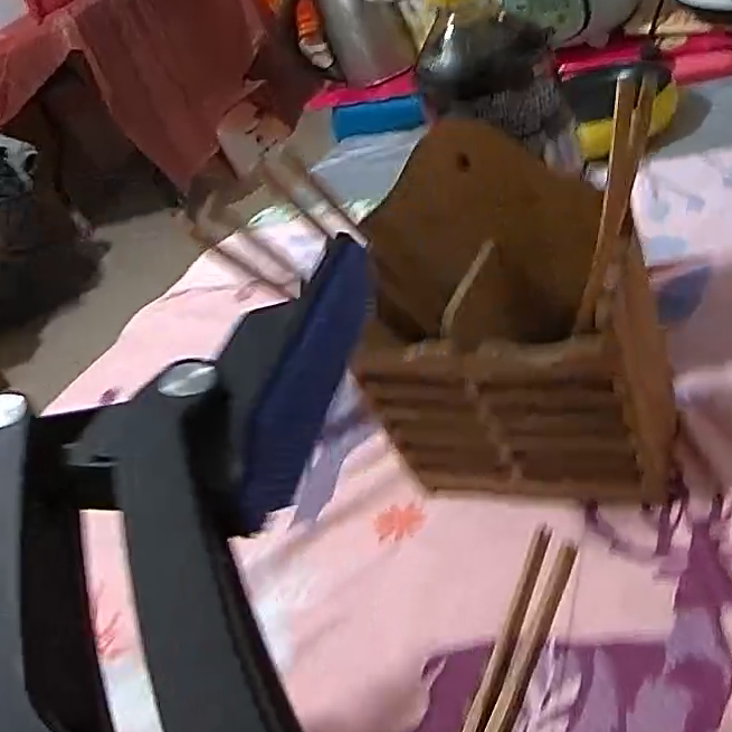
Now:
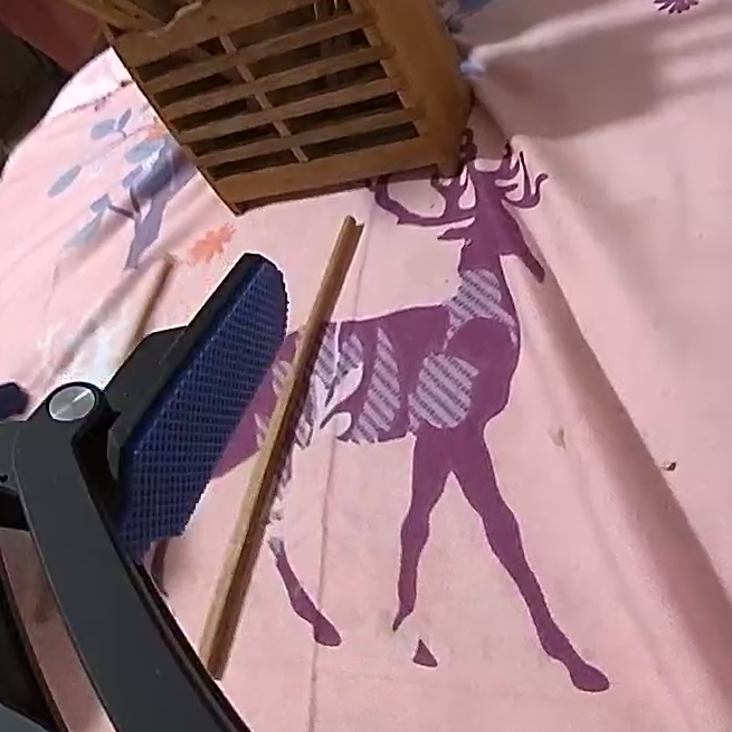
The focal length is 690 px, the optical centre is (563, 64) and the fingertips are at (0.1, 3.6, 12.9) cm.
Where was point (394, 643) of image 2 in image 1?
out of view
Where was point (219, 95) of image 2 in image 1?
[445, 415]
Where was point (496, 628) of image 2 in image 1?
out of view
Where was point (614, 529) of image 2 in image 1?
out of view
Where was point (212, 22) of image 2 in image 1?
[461, 367]
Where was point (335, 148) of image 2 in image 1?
[555, 476]
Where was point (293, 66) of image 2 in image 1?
[533, 413]
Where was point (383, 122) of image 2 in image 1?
[611, 467]
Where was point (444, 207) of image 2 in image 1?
[656, 542]
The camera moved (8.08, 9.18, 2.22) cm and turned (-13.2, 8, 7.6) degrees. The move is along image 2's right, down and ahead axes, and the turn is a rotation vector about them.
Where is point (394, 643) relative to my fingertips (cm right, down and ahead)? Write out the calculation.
Same point in image 1: out of view, so can't triangulate
Depth by eye ≈ 14.4 cm
Right of the camera ≈ -4.9 cm
Down from the camera ≈ 17.0 cm
Offset = (right, down, depth) − fingertips = (-4.9, 17.0, 14.4) − (0.1, 3.6, 12.9) = (-5.0, 13.4, 1.5) cm
Between the fingers? no
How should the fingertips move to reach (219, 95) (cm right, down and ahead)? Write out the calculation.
Same point in image 1: (445, 415)
Lens distortion: too large to triangulate
Depth by eye ≈ 29.4 cm
Right of the camera ≈ -16.1 cm
Down from the camera ≈ 1.4 cm
Offset = (right, down, depth) − fingertips = (-16.1, 1.4, 29.4) − (0.1, 3.6, 12.9) = (-16.2, -2.2, 16.5) cm
Between the fingers? no
